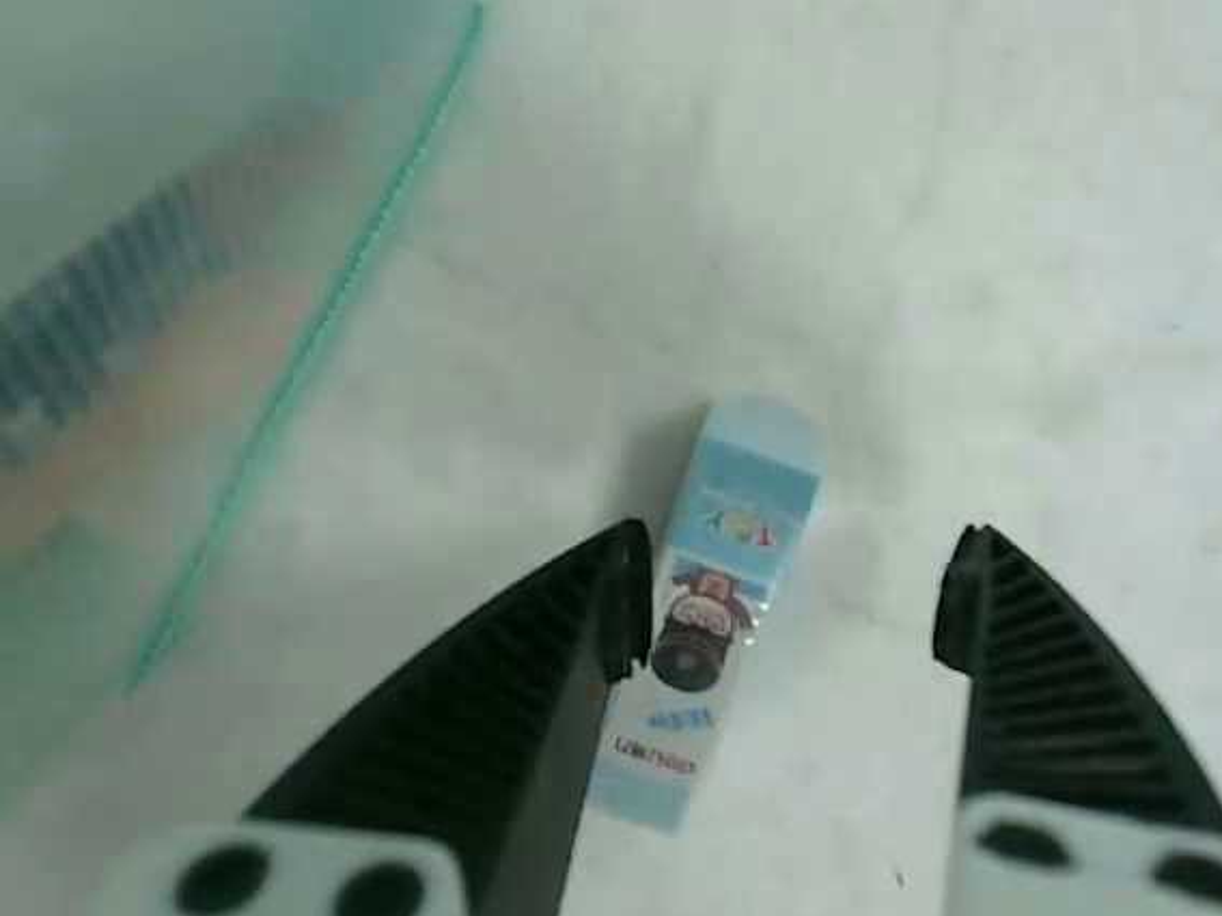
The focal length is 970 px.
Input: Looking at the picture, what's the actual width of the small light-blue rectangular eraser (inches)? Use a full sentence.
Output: For the small light-blue rectangular eraser, the width is 0.6 inches.
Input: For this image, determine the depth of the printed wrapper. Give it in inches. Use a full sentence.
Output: The estimated depth of the printed wrapper from the camera is 5.2 inches.
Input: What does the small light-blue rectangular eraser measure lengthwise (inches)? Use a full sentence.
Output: Based on the photo, the length of the small light-blue rectangular eraser is estimated at 2.6 inches.
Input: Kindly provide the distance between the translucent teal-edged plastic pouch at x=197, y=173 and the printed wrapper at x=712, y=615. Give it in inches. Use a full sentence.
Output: The real-world distance between the translucent teal-edged plastic pouch and the printed wrapper is approximately 3.8 inches.
